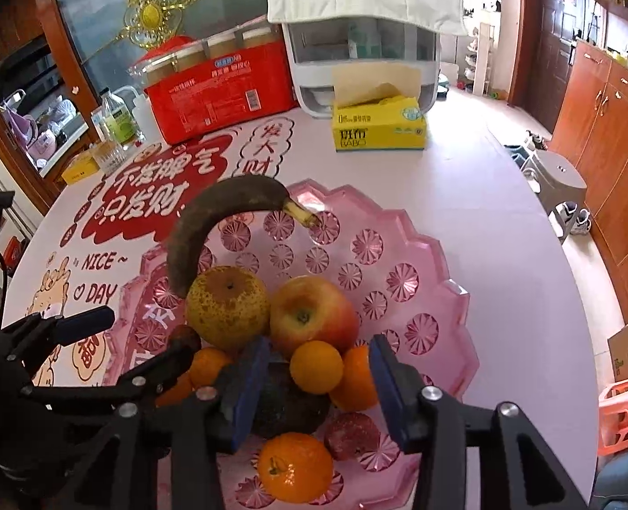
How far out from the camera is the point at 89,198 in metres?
0.478

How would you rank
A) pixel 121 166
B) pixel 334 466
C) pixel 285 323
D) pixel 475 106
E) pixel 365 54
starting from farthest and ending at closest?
1. pixel 475 106
2. pixel 121 166
3. pixel 365 54
4. pixel 285 323
5. pixel 334 466

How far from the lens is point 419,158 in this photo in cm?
35.5

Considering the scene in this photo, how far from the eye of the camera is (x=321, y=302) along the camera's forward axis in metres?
0.180

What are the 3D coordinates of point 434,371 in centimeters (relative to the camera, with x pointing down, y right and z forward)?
(7.3, 7.6, 14.9)

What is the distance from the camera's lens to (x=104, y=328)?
159 mm

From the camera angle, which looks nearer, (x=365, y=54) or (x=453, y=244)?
(x=453, y=244)

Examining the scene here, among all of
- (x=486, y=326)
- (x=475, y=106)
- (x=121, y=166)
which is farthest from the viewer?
(x=475, y=106)

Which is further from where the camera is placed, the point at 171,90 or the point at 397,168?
the point at 171,90

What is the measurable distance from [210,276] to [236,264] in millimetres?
54

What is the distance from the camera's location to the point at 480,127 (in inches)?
15.73

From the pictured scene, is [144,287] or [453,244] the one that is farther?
[453,244]

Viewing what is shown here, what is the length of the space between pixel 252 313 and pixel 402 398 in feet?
0.444

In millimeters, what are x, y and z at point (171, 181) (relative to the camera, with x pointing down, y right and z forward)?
(-131, -247, 419)

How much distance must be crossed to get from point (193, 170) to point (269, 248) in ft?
0.899

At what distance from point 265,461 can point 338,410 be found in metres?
0.061

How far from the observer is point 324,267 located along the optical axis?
0.243 m

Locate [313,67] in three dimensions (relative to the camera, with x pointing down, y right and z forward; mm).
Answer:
(-302, -2, 362)

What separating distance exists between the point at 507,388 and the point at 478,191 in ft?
0.804

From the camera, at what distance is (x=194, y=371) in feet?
0.576

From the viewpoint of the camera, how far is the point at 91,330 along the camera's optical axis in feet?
0.477

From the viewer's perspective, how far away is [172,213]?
0.363 meters

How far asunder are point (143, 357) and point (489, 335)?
11.98 inches
